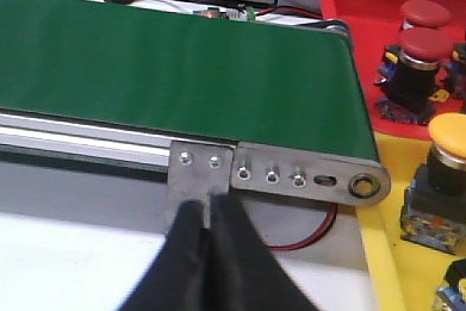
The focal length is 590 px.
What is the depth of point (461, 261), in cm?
29.4
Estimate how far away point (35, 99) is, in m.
0.316
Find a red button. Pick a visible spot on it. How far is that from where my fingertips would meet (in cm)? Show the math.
Where the fingertips would meet: pixel (218, 245), depth ≈ 11.7 cm
Red button: pixel (426, 44), depth ≈ 40.0 cm
Ahead = object depth - fingertip depth = 40.0 - 11.7 = 28.3 cm
Right of the fingertips ≈ 14.8 cm
Down from the fingertips ≈ -5.9 cm
Distance = √(ahead² + right² + down²) = √(28.3² + 14.8² + (-5.9)²) = 32.5 cm
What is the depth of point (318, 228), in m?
0.351
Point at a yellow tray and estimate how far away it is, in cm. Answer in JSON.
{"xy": [407, 271], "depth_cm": 33.1}
